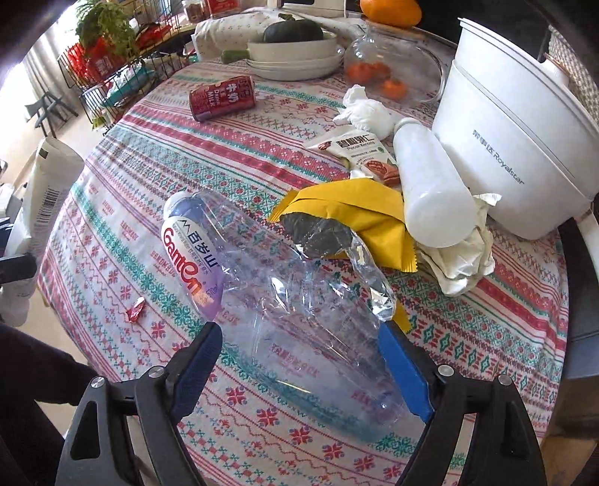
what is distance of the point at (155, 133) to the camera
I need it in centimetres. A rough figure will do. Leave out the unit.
26
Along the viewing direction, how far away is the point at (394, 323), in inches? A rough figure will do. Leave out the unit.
4
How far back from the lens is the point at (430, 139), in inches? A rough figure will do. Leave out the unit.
6
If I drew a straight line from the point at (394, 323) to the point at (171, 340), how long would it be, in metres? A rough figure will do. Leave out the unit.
0.16
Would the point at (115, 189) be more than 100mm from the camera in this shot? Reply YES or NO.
YES
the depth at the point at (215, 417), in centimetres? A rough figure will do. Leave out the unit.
14
